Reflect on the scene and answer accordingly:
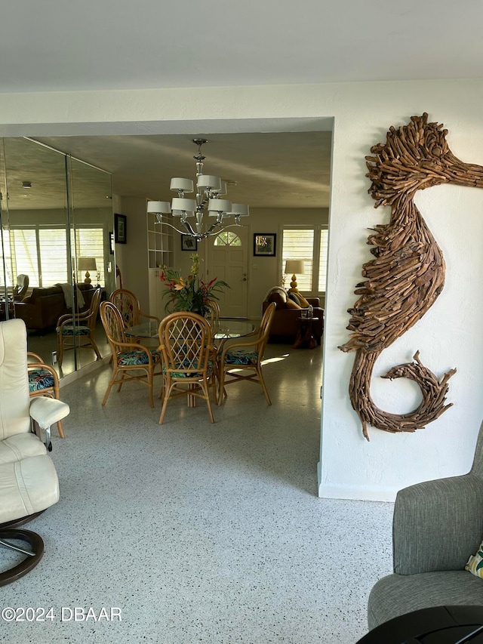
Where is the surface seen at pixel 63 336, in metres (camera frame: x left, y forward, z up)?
(1.97, 5.11, -0.16)

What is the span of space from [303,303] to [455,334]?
543 cm

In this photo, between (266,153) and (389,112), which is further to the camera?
(266,153)

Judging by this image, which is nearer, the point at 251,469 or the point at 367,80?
the point at 367,80

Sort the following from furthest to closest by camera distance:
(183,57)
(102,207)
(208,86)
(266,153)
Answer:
(102,207)
(266,153)
(208,86)
(183,57)

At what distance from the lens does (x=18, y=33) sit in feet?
6.43

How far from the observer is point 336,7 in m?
1.72

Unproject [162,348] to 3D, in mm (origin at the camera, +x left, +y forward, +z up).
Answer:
(674, 3961, -226)

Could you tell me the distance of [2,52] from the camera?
217 cm

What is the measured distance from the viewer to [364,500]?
284 cm

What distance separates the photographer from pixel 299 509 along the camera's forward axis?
8.97 ft

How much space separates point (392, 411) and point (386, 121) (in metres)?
1.65

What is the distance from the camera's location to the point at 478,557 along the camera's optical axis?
1.54 m

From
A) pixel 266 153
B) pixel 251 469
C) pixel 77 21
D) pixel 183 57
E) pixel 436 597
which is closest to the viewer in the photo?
pixel 436 597

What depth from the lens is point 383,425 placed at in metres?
2.73

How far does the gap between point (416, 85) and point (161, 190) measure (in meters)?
5.44

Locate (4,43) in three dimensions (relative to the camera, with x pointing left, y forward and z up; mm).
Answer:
(1050, 2057, 1236)

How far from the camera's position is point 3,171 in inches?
160

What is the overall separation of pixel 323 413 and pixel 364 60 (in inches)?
75.2

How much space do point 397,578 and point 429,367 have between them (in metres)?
1.44

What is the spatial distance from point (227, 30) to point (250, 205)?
7.55 m

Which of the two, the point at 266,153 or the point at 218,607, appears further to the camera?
the point at 266,153

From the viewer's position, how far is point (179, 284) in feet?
13.7
